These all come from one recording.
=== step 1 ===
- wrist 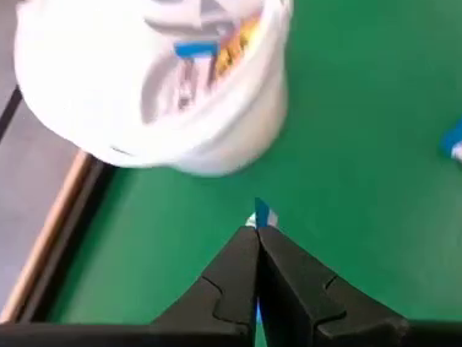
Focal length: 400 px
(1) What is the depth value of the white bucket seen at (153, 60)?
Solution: 30.1 centimeters
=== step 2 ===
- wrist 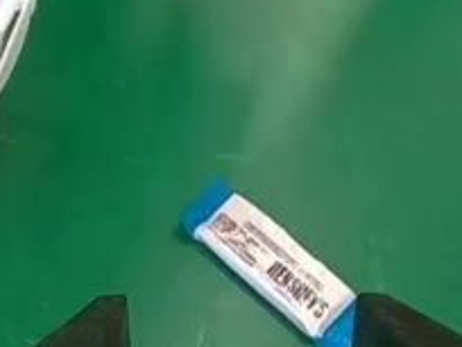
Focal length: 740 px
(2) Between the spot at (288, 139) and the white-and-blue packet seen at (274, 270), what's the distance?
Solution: 7.8 centimeters
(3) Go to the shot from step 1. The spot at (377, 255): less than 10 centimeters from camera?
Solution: No
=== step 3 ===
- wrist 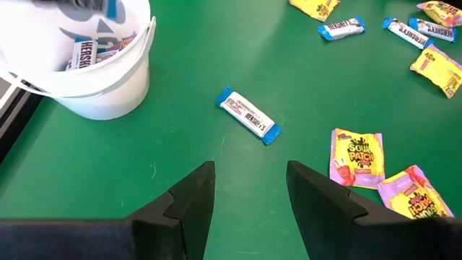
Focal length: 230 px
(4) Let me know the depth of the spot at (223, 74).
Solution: 34.3 centimeters
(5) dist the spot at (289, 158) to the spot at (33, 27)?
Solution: 33.0 centimeters
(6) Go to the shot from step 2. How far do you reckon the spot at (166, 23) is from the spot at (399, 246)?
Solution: 16.9 centimeters
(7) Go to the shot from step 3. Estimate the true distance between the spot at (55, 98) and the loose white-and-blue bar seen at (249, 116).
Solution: 21.7 centimeters
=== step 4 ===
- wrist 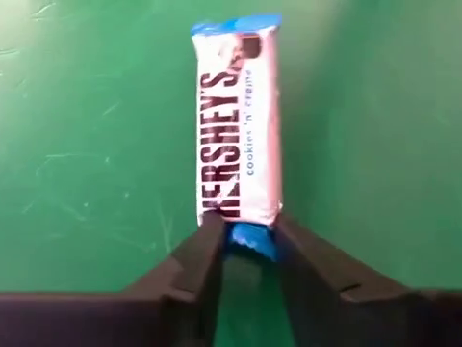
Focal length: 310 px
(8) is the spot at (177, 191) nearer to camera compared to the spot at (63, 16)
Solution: Yes
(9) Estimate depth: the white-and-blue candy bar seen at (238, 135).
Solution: 10.0 centimeters
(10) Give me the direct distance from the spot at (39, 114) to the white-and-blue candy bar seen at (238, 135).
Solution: 7.9 centimeters
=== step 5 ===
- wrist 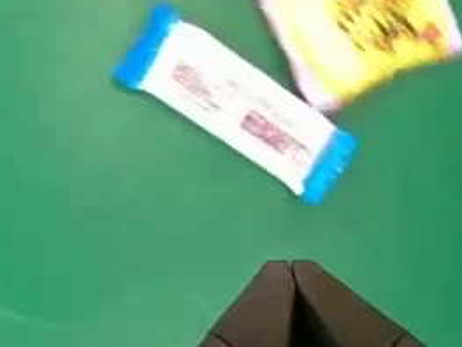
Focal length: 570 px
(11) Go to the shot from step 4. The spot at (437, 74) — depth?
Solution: 12.4 centimeters
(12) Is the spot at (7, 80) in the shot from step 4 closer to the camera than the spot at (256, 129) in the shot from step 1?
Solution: Yes
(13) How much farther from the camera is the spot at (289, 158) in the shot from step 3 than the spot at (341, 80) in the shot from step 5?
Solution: 7.6 centimeters
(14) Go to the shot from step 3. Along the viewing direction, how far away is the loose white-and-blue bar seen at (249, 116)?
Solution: 31.3 centimeters
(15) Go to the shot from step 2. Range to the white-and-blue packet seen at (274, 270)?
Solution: 32.6 centimeters
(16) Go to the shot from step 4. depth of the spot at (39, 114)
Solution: 11.7 centimeters
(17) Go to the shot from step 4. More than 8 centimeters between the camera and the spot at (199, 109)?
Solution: Yes
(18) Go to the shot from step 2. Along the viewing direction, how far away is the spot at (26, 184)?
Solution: 33.3 centimeters
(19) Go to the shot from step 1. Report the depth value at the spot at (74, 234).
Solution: 29.7 centimeters
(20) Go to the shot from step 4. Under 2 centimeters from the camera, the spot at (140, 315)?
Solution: No
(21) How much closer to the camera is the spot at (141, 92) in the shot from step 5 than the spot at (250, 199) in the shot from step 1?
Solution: 5.5 centimeters
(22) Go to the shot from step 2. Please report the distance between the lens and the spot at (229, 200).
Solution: 34.0 centimeters
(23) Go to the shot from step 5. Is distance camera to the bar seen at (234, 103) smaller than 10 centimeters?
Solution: No
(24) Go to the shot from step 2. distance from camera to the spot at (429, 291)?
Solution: 34.6 centimeters
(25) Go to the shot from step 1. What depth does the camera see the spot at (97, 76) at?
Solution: 25.5 centimeters
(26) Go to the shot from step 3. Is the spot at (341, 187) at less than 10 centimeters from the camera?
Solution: Yes
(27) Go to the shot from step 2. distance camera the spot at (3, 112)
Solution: 35.0 centimeters
